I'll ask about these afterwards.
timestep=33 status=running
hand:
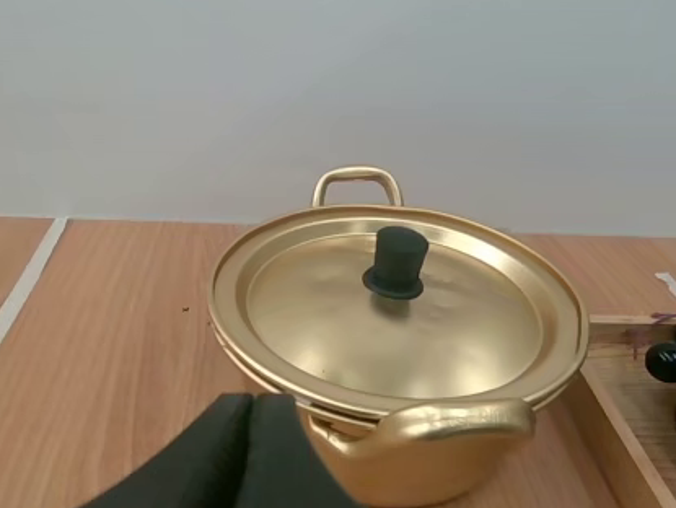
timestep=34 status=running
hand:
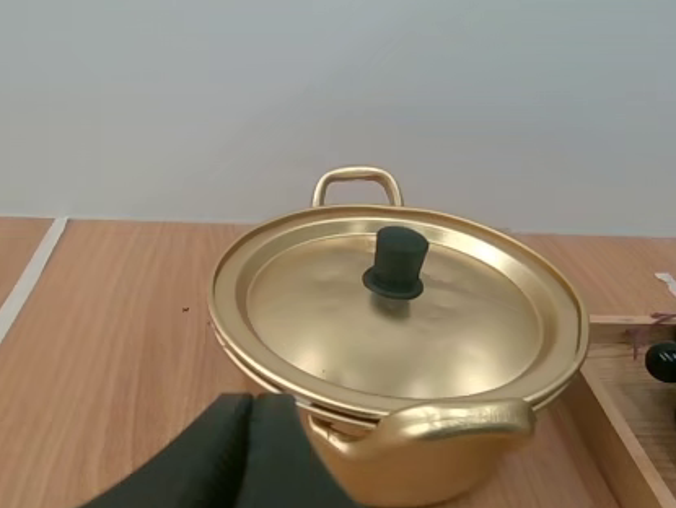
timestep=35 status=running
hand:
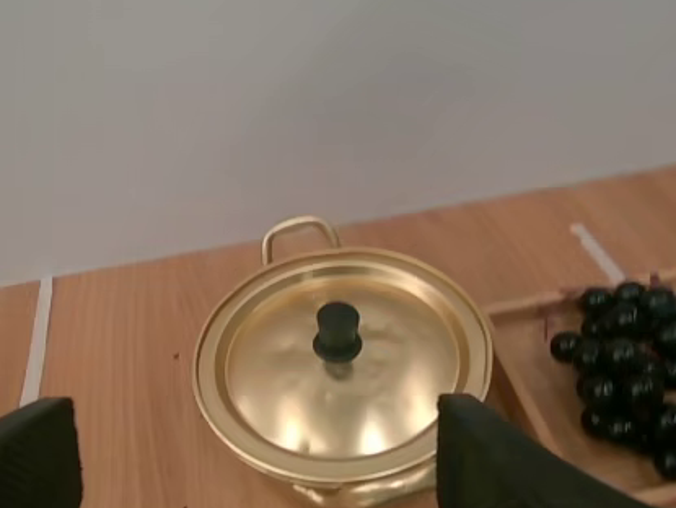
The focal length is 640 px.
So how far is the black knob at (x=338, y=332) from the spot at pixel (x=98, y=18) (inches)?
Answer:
10.1
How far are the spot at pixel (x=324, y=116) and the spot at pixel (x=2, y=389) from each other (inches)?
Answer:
12.1
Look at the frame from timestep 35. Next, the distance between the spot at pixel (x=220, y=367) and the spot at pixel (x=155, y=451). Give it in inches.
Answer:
3.4
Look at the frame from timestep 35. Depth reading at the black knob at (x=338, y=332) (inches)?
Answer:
13.3
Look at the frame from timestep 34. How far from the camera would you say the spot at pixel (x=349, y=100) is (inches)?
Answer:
17.5
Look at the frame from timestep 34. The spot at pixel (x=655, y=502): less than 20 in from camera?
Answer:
Yes.
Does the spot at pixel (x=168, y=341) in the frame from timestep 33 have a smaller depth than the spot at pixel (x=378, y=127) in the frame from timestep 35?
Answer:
Yes.
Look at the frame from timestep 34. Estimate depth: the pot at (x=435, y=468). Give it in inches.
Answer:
9.4
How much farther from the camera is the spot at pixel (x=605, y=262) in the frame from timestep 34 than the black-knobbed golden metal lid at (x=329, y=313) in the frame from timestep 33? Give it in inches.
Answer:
8.3
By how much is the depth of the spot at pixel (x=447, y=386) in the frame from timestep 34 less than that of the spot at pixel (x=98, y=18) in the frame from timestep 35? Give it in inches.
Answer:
6.6
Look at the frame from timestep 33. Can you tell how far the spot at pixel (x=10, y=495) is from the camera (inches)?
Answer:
10.2
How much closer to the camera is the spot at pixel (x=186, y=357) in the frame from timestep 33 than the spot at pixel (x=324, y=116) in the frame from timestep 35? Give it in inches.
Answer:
5.5
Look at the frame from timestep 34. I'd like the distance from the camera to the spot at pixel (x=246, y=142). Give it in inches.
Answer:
17.9
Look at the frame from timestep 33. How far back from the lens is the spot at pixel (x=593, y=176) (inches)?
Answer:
19.3
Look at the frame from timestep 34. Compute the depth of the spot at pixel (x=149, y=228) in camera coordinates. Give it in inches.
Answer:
18.5
